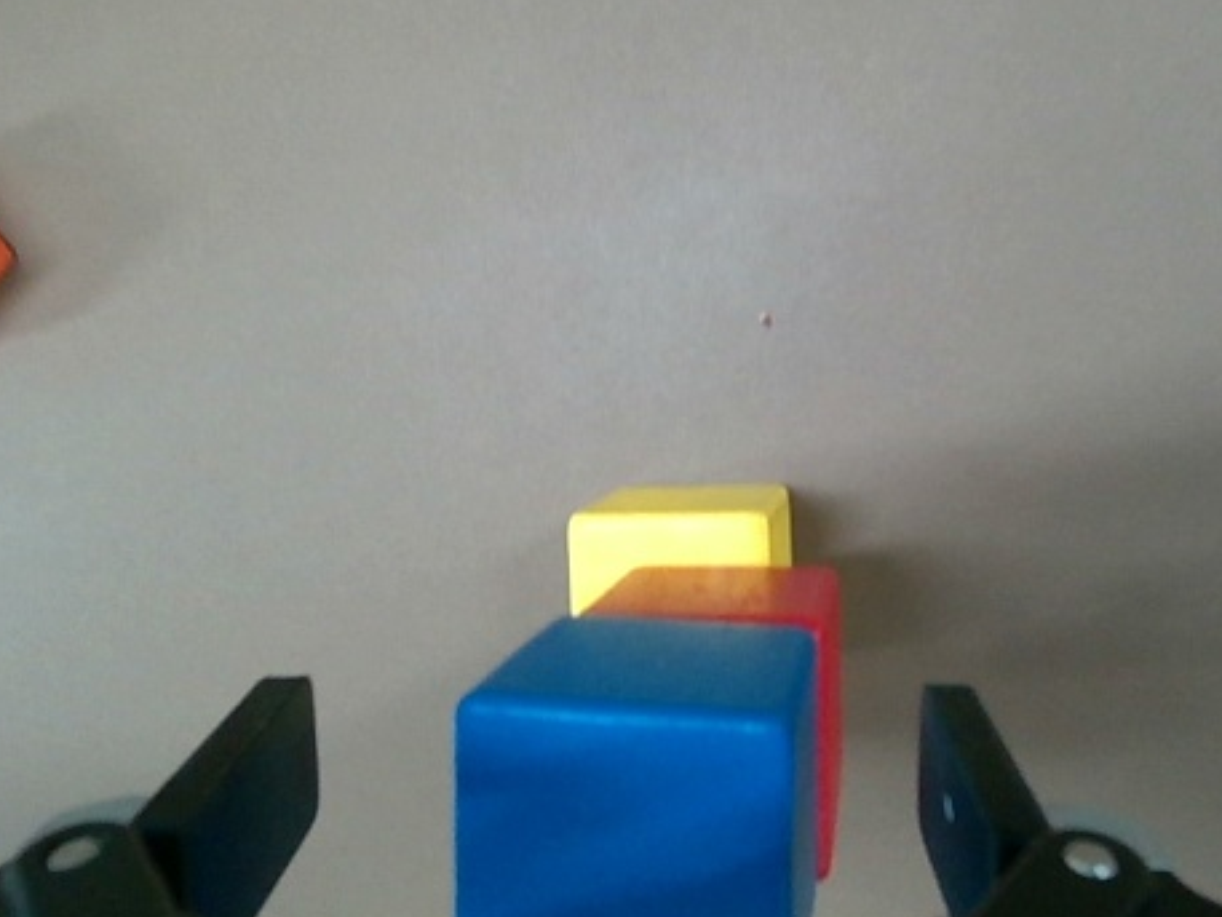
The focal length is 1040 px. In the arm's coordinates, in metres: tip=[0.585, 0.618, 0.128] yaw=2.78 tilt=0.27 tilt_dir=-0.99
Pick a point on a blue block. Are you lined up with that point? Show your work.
Blue block: pixel (632, 752)
Where the gripper would land: (628, 712)
Offset right in the image: about 0.003 m
Offset up in the image: about -0.003 m
Image right, in the arm's axes = (cos(yaw), sin(yaw)) = (cos(2.78), sin(2.78)) = (-0.935, 0.354)
Image up, in the arm's axes = (-sin(yaw), cos(yaw)) = (-0.354, -0.935)
Move = offset right * image right + offset up * image up = 0.003 * (-0.935, 0.354) + (-0.003) * (-0.354, -0.935) = (-0.002, 0.004) m
Goal = tip + move = (0.585, 0.618) + (-0.002, 0.004) = (0.583, 0.622) m
Length of the move = sqrt((-0.002)^2 + 0.004^2) = 0.004 m
Lined up (within 0.02 m)? 0.004 < 0.02, so yes
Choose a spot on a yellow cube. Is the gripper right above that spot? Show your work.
Yellow cube: pixel (734, 525)
Where the gripper would land: (628, 712)
Offset right in the image: about 0.001 m
Offset up in the image: about 0.017 m
Image right, in the arm's axes = (cos(yaw), sin(yaw)) = (cos(2.78), sin(2.78)) = (-0.935, 0.354)
Image up, in the arm's axes = (-sin(yaw), cos(yaw)) = (-0.354, -0.935)
Move = offset right * image right + offset up * image up = 0.001 * (-0.935, 0.354) + 0.017 * (-0.354, -0.935) = (-0.007, -0.016) m
Goal = tip + move = (0.585, 0.618) + (-0.007, -0.016) = (0.578, 0.602) m
Length of the move = sqrt((-0.007)^2 + (-0.016)^2) = 0.017 m
Lined up (within 0.02 m)? 0.017 < 0.02, so yes
